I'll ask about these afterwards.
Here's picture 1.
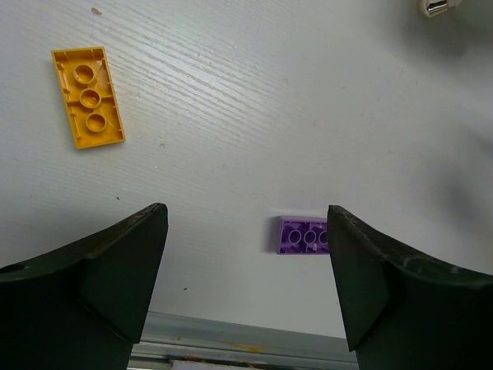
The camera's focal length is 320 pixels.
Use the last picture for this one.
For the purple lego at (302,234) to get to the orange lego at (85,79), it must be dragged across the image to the left.
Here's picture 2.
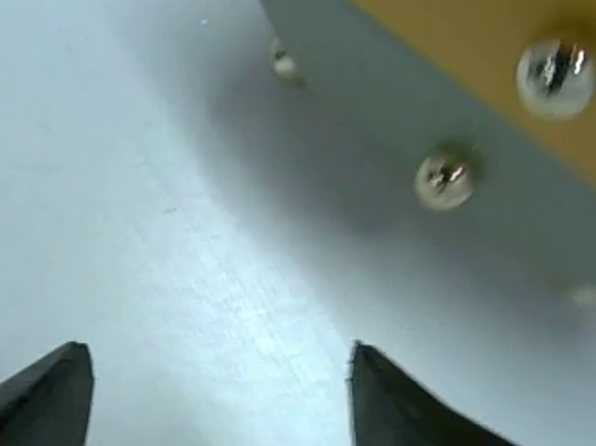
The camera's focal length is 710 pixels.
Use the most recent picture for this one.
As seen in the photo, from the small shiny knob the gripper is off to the left.
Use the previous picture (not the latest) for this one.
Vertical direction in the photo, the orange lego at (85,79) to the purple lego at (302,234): down.
